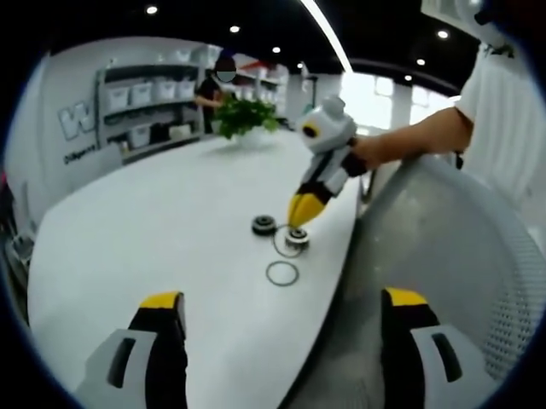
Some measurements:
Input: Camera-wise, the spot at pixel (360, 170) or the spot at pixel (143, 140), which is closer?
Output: The spot at pixel (360, 170)
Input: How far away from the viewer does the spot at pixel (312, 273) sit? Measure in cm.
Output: 24.1 centimeters
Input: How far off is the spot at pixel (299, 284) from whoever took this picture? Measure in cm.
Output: 22.5 centimeters
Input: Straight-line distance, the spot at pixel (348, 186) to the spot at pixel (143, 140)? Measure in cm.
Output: 242.3 centimeters
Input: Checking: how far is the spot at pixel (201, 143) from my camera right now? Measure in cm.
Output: 116.0 centimeters
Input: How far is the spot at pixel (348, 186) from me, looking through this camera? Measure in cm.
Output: 52.2 centimeters
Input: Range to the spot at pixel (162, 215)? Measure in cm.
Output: 35.4 centimeters
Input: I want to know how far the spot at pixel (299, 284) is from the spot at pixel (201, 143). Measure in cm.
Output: 124.0 centimeters
